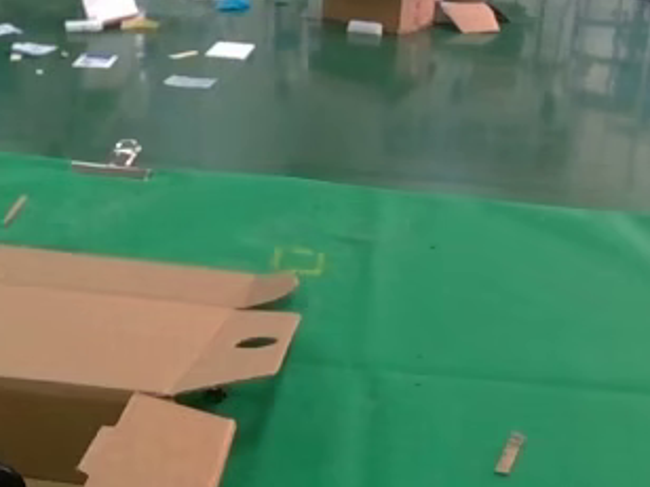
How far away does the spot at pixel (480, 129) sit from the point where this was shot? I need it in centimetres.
I'd estimate 300.5 cm.
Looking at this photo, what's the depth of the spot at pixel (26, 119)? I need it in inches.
Depth: 112.0 in.
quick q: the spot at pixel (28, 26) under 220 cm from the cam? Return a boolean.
false
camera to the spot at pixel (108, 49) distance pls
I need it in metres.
Close to 3.522 m.
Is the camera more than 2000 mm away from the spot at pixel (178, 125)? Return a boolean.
true
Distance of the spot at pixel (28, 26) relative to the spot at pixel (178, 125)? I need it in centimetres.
Best guess: 131.7 cm.
